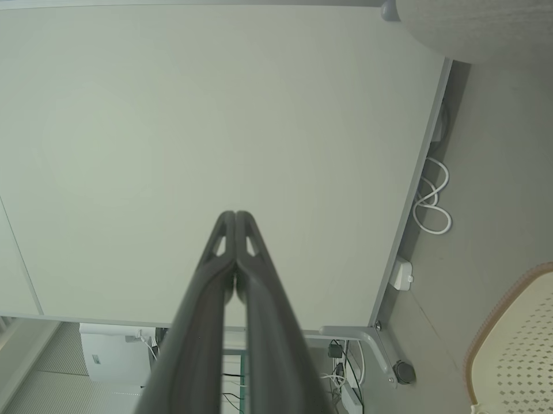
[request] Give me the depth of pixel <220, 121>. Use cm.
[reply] 67.8 cm
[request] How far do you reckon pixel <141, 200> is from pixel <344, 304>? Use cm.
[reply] 74.4 cm
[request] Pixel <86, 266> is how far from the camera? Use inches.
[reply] 32.9 in
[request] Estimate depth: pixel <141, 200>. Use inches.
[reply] 29.5 in
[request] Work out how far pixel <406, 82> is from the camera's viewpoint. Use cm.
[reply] 68.9 cm
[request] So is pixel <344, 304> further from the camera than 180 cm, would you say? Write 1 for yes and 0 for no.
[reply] 0
